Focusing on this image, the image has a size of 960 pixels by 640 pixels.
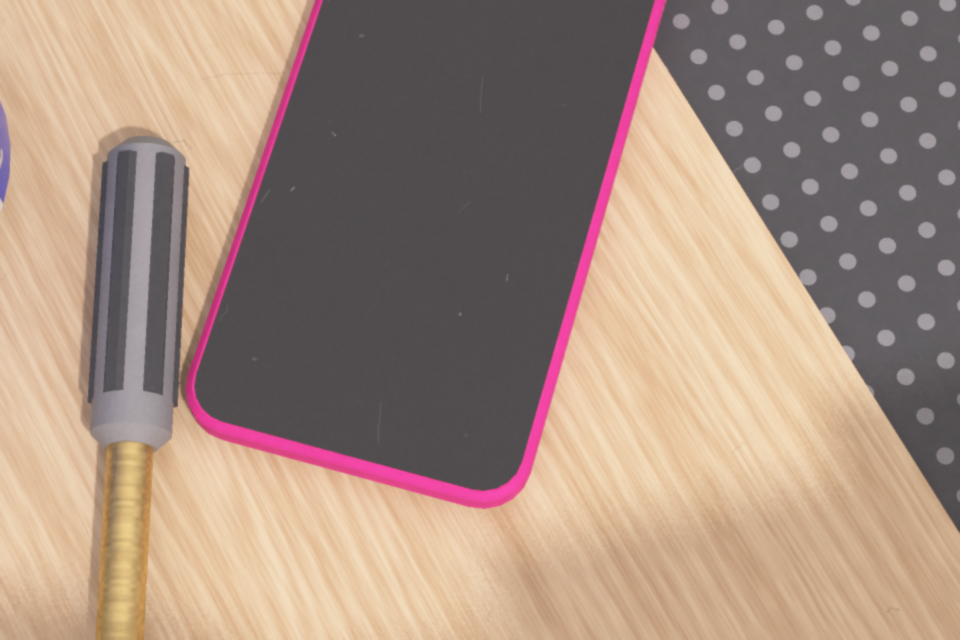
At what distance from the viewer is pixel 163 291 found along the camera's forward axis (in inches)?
20.81

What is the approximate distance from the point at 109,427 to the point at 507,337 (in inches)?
3.37

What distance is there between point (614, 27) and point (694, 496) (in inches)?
4.23

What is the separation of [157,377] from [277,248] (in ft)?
0.133

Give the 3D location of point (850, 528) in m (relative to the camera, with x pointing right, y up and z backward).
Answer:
(0.078, -0.044, -0.528)

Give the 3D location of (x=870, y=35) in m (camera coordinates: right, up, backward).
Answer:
(0.089, 0.064, -0.569)

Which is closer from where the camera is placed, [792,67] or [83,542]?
[83,542]

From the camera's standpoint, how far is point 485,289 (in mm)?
537

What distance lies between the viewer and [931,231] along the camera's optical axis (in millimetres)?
553

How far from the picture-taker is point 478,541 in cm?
52.7

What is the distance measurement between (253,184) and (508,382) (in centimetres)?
7.2

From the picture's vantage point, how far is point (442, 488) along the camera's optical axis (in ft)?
1.716

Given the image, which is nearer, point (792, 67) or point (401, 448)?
point (401, 448)

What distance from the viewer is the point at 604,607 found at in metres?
0.522

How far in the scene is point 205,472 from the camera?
532 mm

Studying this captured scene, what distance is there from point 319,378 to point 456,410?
1.17 inches

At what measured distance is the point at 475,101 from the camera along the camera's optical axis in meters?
0.553

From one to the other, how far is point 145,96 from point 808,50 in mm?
150

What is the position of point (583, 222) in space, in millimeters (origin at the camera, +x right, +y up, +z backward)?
(22, 21, -543)

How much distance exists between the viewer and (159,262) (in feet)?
1.739

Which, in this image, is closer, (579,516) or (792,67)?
(579,516)
